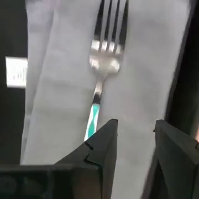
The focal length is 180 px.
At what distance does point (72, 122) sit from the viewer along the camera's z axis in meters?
0.165

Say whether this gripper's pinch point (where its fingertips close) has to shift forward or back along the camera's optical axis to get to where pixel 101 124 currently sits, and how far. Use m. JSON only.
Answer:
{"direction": "forward", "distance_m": 0.055}

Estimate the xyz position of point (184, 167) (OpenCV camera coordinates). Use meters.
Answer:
(0.033, 0.027, 0.066)

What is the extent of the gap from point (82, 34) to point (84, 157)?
4.74 inches

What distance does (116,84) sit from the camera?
0.523 ft

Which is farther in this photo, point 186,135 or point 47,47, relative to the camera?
point 47,47

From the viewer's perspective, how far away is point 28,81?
168 millimetres

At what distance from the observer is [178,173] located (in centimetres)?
7.2

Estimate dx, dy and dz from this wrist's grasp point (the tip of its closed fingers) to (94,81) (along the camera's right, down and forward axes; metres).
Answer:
(-0.028, -0.034, 0.053)

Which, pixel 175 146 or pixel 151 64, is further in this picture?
pixel 151 64

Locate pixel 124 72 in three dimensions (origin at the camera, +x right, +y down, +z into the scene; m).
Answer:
(0.022, -0.024, 0.159)

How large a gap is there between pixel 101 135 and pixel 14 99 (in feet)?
0.413

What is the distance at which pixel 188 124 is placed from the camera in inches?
5.72

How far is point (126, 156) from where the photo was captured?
165 millimetres

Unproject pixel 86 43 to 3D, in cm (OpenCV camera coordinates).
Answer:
(-1.1, -4.8, 15.8)

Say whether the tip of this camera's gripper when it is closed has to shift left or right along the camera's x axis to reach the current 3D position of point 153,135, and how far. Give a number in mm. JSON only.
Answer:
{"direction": "right", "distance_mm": 25}

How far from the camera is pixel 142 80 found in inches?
6.15

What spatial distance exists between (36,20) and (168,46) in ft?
0.371

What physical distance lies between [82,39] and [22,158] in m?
0.123

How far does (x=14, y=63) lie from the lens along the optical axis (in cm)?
17.5

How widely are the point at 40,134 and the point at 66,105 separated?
0.036m

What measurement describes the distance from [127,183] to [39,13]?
17.2cm

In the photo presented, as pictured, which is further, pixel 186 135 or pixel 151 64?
pixel 151 64

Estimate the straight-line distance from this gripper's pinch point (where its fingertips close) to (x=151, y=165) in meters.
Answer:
0.076

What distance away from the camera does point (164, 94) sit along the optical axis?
0.499 ft
